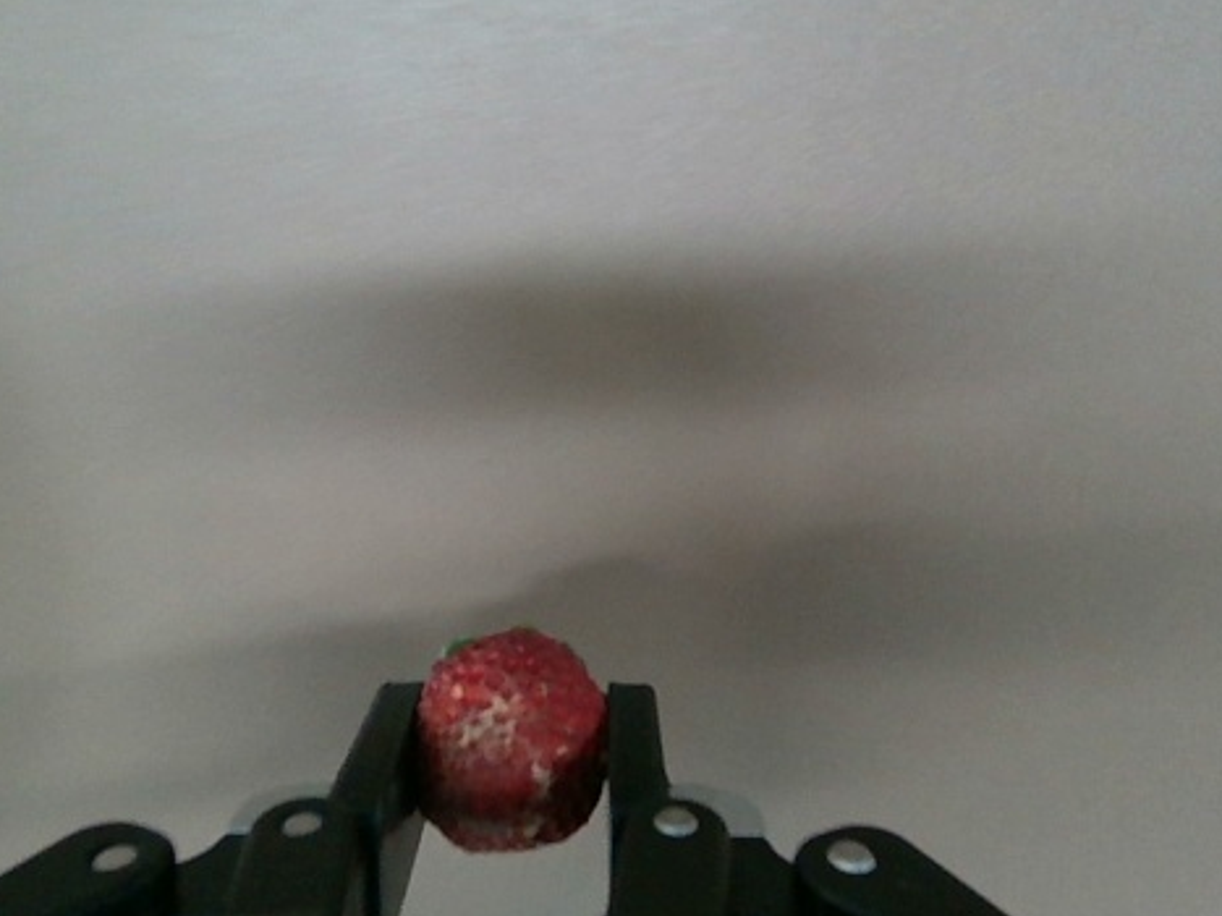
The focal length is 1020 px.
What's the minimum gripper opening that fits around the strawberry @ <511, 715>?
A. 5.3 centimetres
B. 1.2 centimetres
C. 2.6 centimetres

C. 2.6 centimetres

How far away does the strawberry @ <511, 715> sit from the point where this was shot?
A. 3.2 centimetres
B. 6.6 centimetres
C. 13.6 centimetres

C. 13.6 centimetres

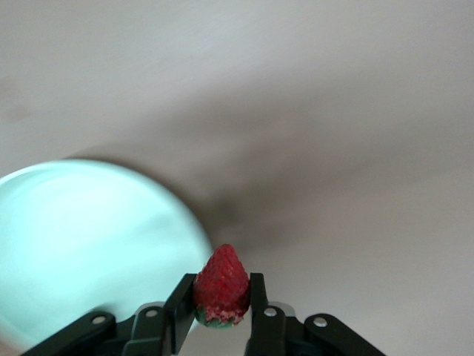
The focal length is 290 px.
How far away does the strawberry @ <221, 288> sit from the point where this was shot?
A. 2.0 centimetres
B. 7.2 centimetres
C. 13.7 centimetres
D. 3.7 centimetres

C. 13.7 centimetres

